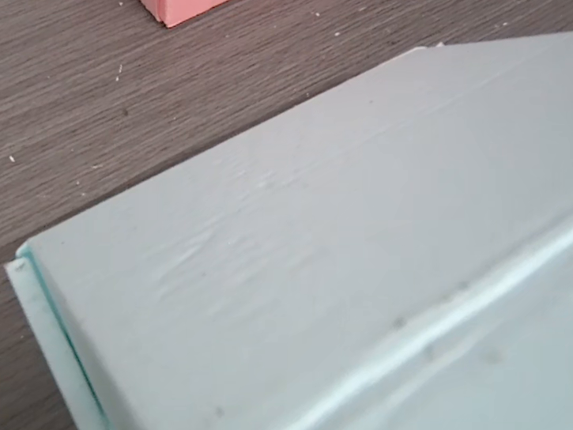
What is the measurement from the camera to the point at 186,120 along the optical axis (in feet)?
0.693

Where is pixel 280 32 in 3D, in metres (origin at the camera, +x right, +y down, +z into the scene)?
(-0.005, -0.077, 0.249)

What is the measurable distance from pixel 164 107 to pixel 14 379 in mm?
115

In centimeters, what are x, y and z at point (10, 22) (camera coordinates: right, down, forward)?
(-12.5, -8.3, 22.0)

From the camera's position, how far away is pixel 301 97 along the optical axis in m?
0.230

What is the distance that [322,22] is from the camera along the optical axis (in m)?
0.258

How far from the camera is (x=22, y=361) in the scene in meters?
0.148

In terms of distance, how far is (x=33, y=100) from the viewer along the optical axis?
0.200 metres

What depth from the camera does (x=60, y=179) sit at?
0.184 m

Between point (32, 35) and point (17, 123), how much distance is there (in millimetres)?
49

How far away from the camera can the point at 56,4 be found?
23.1 centimetres

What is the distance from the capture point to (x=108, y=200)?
0.590ft

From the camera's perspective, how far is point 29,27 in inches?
8.69

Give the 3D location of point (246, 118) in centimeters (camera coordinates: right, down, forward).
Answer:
(-1.8, -3.6, 21.8)
